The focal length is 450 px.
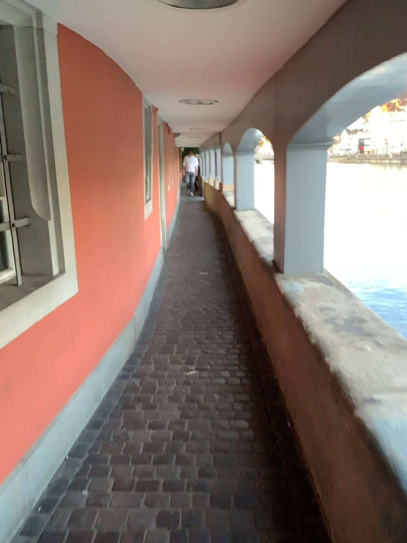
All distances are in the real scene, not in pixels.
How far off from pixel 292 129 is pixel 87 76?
47.0 inches

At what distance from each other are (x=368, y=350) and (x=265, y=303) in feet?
3.74

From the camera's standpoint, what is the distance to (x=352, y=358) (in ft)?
5.83

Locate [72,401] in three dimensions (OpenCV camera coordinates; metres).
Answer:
(-0.65, 0.67, 2.24)

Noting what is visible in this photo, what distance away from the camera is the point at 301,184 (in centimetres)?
305

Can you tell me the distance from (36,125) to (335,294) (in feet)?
5.80

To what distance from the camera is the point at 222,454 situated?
2152mm

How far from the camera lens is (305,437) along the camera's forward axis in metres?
2.04

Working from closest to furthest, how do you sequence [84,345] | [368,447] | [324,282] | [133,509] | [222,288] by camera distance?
[368,447]
[133,509]
[84,345]
[324,282]
[222,288]

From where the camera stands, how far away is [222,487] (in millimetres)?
1933

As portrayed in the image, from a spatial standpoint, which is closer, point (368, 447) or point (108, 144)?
point (368, 447)

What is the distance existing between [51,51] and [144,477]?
1883 millimetres

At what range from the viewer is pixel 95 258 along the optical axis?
2.53m

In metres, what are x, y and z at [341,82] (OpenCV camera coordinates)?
(0.51, -0.68, 1.67)

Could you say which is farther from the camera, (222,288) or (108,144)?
(222,288)

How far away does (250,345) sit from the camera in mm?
3367

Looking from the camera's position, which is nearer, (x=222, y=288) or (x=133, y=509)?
(x=133, y=509)

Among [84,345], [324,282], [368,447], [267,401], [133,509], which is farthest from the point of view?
[324,282]

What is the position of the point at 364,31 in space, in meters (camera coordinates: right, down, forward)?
(0.55, -0.79, 1.53)

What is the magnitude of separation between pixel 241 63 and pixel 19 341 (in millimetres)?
2026

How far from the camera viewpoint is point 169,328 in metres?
3.69

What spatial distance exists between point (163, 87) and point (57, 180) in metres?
1.90

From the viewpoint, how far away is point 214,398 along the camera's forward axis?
2639mm
